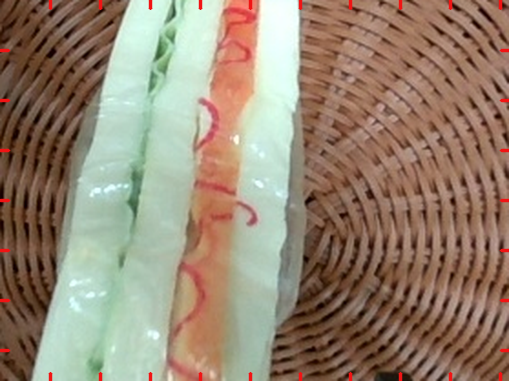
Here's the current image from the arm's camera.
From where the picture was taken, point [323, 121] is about 23.7 centimetres away.
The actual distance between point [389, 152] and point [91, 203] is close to 11.7 centimetres.
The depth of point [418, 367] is 26.1 centimetres.
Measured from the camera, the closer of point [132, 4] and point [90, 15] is point [132, 4].
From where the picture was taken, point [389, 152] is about 24.2 centimetres away.
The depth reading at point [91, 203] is 16.0 centimetres.
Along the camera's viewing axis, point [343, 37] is 23.1 centimetres out.
